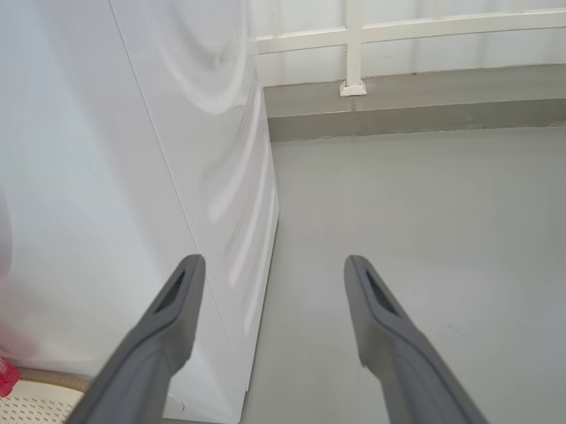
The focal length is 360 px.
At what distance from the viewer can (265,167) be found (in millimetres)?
637

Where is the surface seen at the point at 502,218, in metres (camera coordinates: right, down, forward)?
(0.424, 0.013, 0.707)

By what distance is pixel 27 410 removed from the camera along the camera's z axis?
1.320ft

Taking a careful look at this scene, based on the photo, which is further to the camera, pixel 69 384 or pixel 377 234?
pixel 377 234

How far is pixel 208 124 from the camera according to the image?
0.341 metres

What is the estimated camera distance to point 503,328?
517 millimetres

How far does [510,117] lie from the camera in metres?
0.975

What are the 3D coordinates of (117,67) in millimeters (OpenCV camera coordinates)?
(-92, -80, 196)

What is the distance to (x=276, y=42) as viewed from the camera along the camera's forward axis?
106.6 centimetres

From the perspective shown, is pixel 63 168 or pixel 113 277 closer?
pixel 63 168

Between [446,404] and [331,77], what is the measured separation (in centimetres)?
123.1

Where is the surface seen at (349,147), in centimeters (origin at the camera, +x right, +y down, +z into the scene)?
(18.2, -17.7, 100.8)

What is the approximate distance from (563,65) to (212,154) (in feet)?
4.203

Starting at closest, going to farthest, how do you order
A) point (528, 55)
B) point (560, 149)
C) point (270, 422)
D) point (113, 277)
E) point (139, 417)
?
point (139, 417) → point (113, 277) → point (270, 422) → point (560, 149) → point (528, 55)

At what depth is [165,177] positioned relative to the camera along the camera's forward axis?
0.249 m

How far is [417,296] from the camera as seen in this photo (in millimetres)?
577

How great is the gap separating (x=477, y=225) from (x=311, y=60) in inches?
29.44

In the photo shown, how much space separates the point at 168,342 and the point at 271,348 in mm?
486

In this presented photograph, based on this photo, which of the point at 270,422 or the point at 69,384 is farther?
the point at 270,422

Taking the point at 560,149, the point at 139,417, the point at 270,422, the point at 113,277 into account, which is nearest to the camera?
the point at 139,417

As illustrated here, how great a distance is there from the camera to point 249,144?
20.54 inches

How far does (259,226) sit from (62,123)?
15.80 inches

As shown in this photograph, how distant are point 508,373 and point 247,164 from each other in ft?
1.470
